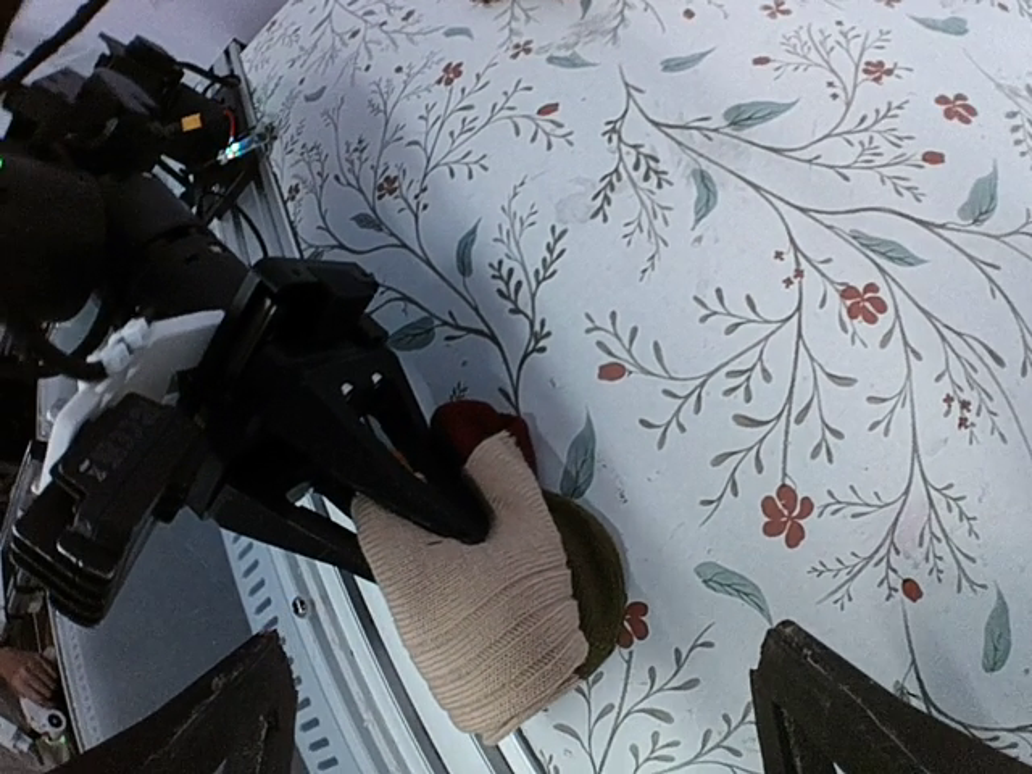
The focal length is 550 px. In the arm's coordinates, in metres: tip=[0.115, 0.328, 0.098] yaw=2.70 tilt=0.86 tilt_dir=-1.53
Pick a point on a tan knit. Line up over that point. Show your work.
Tan knit: pixel (486, 613)
Spot straight below the gripper: (651, 606)
Offset right in the picture ~ -0.034 m
Offset up in the picture ~ 0.004 m
Picture right, in the arm's axes = (cos(yaw), sin(yaw)) = (cos(2.70), sin(2.70)) = (-0.904, 0.427)
Picture up, in the arm's axes = (-sin(yaw), cos(yaw)) = (-0.427, -0.904)
Move = offset right * picture right + offset up * picture up = -0.034 * (-0.904, 0.427) + 0.004 * (-0.427, -0.904) = (0.029, -0.018) m
Goal = tip + move = (0.115, 0.328) + (0.029, -0.018) = (0.144, 0.310) m
Length of the move = sqrt(0.029**2 + (-0.018)**2) = 0.034 m
Lined up before moving (within 0.02 m)? 0.034 >= 0.02, so no
